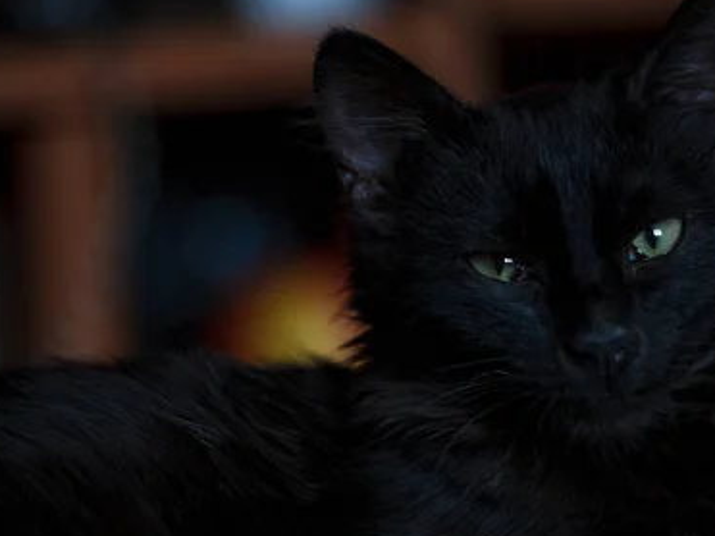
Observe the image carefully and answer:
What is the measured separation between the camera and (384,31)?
7.38ft

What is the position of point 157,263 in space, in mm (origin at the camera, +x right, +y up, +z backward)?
(-332, 8, -2625)

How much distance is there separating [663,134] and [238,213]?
1.56 metres

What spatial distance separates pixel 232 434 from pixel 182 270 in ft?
4.87

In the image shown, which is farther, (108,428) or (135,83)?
(135,83)

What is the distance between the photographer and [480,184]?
1.19 meters

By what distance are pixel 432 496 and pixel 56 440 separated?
271 mm

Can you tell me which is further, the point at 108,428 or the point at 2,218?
the point at 2,218

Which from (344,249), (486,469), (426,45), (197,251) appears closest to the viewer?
(486,469)

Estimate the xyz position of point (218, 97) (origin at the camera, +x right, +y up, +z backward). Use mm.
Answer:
(-208, 256, -2372)

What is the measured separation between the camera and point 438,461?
3.70 feet

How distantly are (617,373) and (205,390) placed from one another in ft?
1.09

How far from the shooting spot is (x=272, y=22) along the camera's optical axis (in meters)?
2.31

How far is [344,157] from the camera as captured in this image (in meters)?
1.26

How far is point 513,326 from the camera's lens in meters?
1.13

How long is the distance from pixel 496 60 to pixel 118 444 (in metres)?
1.34

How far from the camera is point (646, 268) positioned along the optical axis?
3.66ft

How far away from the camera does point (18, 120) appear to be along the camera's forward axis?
2393 mm

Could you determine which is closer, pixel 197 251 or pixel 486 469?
pixel 486 469

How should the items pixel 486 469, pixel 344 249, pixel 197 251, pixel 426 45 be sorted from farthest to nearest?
pixel 197 251 → pixel 426 45 → pixel 344 249 → pixel 486 469

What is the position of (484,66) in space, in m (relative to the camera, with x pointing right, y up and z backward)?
(0.18, 0.29, -2.27)

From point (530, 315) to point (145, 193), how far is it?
4.82ft

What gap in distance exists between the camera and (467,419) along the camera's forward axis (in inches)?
45.1
